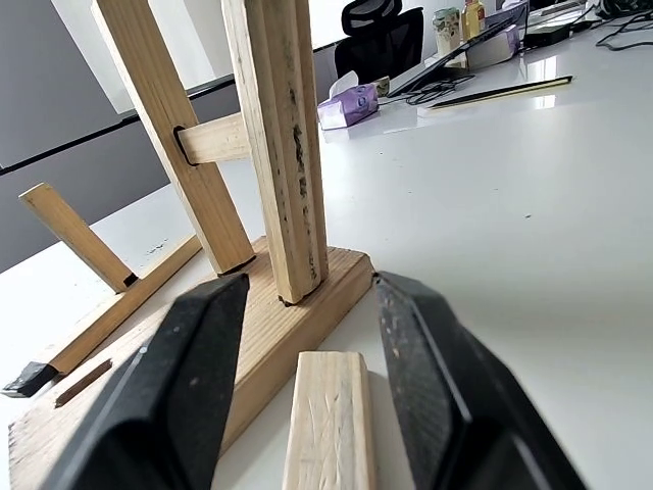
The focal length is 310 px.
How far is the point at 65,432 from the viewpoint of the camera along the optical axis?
0.553 ft

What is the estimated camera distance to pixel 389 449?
134 millimetres

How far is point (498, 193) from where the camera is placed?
0.269m

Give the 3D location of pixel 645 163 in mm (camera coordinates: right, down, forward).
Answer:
(248, -75, 232)

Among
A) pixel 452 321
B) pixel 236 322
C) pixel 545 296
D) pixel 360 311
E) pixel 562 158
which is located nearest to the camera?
pixel 452 321

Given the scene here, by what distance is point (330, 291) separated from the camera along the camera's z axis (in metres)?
0.200

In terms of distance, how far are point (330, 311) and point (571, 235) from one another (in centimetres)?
16.3

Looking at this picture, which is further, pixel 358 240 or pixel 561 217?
pixel 358 240

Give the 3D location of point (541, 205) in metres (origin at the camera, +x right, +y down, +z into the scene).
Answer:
(0.168, -0.043, 0.234)

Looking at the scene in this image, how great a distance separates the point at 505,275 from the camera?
192 millimetres

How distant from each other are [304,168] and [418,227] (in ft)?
0.478

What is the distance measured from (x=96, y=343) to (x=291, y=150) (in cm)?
26.4

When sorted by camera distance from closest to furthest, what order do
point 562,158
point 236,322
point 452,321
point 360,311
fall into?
point 452,321, point 236,322, point 360,311, point 562,158

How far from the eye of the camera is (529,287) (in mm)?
179

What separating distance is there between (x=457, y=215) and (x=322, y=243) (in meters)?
0.138

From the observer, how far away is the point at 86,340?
277 millimetres

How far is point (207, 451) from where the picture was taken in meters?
0.070

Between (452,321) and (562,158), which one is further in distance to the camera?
(562,158)

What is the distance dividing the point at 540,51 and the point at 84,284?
100.2cm

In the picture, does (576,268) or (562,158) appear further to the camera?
(562,158)

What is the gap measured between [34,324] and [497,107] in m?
0.697

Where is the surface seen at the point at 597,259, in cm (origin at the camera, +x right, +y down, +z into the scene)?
(15.9, -0.2, 17.7)

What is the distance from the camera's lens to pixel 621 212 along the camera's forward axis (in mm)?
200
